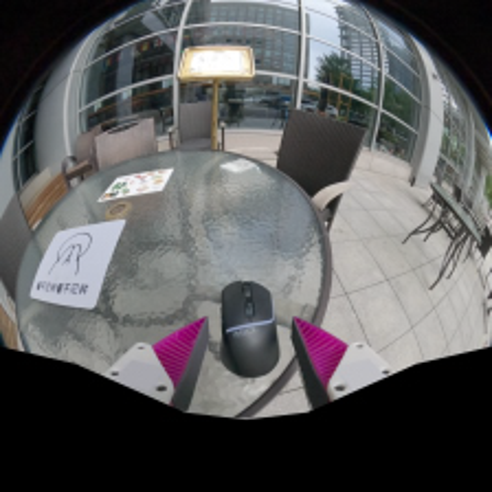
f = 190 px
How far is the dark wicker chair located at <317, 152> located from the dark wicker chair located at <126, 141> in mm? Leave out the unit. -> 1310
